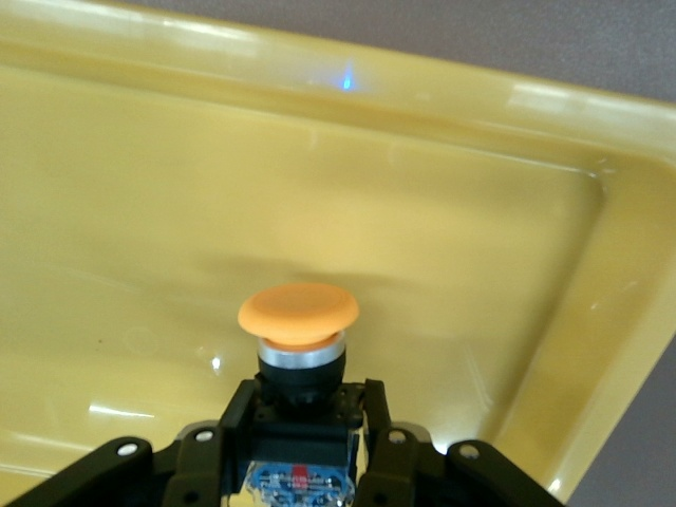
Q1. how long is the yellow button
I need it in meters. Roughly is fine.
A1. It's 0.04 m long.

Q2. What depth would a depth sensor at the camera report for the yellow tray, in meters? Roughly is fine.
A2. Maybe 0.15 m.

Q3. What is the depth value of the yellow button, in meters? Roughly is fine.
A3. Close to 0.13 m.

